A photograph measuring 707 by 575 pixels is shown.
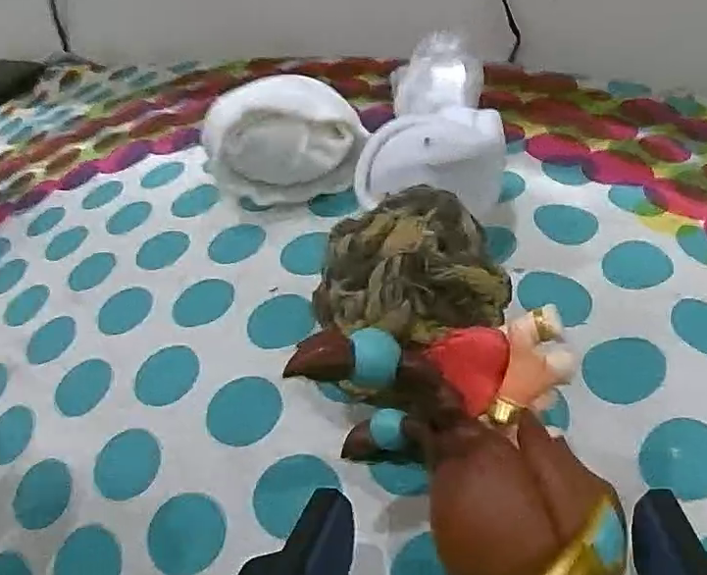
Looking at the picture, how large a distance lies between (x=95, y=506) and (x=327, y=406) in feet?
0.25

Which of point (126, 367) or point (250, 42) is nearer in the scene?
point (126, 367)

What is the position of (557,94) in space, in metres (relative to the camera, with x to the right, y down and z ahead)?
(0.103, -0.104, 0.294)

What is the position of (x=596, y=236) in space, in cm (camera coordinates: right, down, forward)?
(8.5, -1.9, 20.1)

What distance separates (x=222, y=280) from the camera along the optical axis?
0.22 metres

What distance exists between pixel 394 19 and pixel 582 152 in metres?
0.17

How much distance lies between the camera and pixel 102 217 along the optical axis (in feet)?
0.90

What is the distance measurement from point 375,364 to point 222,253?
14.1 centimetres

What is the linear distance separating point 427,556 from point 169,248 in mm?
166

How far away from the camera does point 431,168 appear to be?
0.582ft

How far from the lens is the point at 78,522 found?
15.2cm

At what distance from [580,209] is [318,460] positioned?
0.446 ft

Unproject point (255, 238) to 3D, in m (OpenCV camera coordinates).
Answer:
(-0.039, -0.019, 0.235)

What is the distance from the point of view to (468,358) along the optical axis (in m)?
0.11

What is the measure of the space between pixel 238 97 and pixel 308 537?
158mm

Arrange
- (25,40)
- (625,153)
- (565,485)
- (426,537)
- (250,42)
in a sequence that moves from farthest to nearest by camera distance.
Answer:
(25,40), (250,42), (625,153), (426,537), (565,485)

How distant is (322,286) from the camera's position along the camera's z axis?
0.14 meters

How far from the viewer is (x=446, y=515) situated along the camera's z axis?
0.334 ft

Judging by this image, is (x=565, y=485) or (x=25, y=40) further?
(x=25, y=40)

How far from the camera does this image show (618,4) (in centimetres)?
27.9

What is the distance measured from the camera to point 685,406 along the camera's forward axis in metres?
0.14

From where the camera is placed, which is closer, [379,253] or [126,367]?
[379,253]

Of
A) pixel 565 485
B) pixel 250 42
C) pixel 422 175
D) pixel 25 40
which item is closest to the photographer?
pixel 565 485
